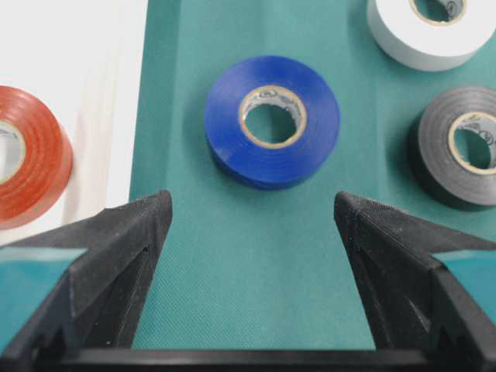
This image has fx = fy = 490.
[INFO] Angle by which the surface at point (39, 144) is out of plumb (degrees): 88
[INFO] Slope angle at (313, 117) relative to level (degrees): 2
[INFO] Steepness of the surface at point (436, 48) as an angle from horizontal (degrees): 6
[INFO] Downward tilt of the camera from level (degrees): 73
